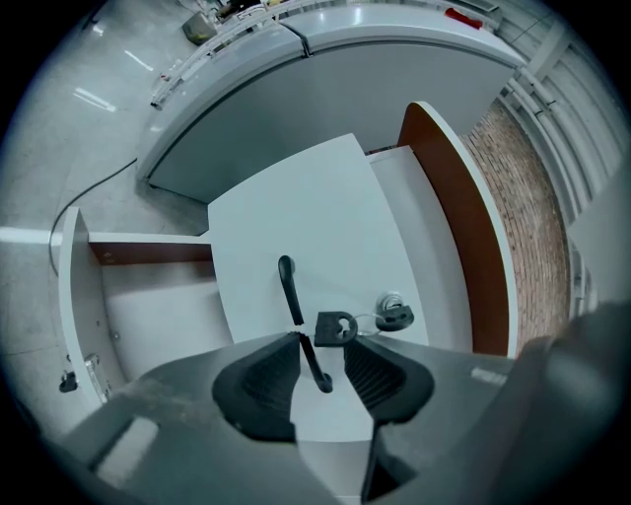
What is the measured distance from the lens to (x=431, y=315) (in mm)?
134

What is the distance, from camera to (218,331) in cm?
20.3

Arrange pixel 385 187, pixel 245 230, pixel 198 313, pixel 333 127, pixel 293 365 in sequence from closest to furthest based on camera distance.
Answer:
pixel 293 365 < pixel 245 230 < pixel 385 187 < pixel 198 313 < pixel 333 127

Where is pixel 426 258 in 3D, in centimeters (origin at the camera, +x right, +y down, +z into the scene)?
(11.4, 0.4, 14.0)

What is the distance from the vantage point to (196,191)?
50.4 cm

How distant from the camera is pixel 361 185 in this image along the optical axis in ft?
0.334

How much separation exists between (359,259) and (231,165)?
0.604 meters

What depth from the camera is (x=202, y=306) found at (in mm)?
214

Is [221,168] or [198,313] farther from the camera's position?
[221,168]

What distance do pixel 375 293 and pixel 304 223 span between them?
0.256 ft

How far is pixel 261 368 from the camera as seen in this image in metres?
0.058

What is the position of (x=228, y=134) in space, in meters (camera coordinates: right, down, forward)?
(-0.277, -0.364, 0.331)

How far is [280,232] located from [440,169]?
6.69 inches

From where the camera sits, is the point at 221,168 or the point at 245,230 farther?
the point at 221,168

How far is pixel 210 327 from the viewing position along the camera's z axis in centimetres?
20.6

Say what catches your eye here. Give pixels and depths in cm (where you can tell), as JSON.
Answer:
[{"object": "black key fob", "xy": [334, 327]}, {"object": "drawer", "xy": [296, 216], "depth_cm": 11.0}, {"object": "lock", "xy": [395, 316]}]

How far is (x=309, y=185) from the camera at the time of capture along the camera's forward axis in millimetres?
109

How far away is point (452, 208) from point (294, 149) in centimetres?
56.8
